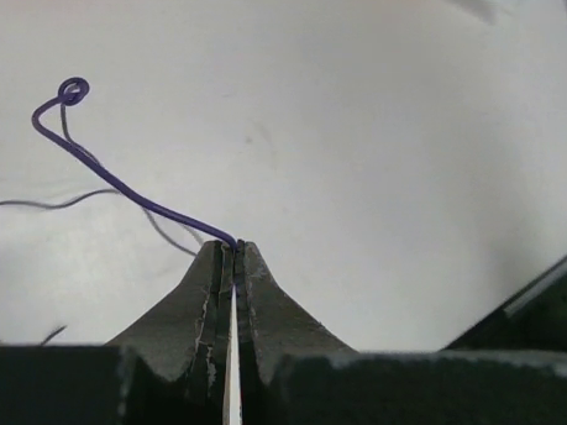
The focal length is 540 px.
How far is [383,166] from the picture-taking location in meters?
0.47

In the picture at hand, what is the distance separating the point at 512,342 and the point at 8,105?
493 mm

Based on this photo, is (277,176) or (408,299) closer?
(277,176)

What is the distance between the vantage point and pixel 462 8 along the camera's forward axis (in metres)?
0.55

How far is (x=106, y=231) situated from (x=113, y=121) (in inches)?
2.83

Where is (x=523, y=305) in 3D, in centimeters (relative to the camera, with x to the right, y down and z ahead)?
(24.1, 9.4, 56.6)

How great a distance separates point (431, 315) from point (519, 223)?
16.0 centimetres

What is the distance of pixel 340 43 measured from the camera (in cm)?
45.7

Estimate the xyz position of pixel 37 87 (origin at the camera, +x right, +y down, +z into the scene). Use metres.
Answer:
(-0.152, -0.077, 0.316)

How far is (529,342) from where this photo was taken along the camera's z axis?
0.56m

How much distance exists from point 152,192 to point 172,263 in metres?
0.05

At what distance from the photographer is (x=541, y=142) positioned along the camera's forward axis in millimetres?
609

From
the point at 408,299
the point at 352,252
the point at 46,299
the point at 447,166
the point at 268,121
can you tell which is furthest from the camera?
the point at 447,166

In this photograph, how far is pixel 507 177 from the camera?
570 millimetres

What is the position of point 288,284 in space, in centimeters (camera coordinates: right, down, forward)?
(0.3, 5.4, 41.0)

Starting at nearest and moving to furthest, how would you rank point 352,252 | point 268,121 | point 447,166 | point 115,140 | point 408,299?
point 115,140 → point 268,121 → point 352,252 → point 408,299 → point 447,166

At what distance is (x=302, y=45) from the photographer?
1.423 ft

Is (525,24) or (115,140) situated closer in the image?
(115,140)

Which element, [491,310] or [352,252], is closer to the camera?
[352,252]

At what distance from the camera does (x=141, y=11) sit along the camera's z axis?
1.175ft

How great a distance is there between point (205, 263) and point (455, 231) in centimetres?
43.6

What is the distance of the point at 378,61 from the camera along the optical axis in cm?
48.0

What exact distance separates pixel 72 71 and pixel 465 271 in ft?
1.28
